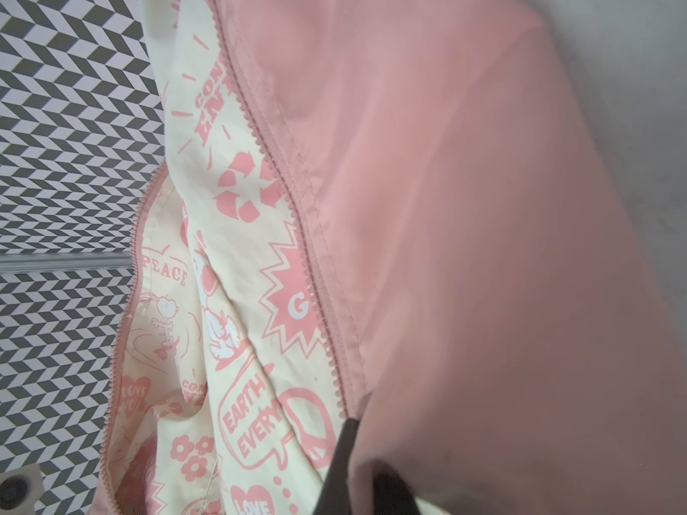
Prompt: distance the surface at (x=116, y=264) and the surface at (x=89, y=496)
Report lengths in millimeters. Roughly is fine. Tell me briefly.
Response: Around 504 millimeters.

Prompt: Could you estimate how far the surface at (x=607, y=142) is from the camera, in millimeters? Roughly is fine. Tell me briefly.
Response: 67 millimeters, roughly.

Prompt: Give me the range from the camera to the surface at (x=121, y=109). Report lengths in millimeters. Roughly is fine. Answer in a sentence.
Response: It's roughly 511 millimeters from the lens.

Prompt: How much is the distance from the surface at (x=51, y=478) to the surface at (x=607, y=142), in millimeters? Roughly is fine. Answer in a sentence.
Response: It comes to 927 millimeters.

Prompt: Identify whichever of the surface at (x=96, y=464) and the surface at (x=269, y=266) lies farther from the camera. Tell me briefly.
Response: the surface at (x=96, y=464)

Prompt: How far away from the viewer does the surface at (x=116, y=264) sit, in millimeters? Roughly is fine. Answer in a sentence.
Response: I'd estimate 808 millimeters.

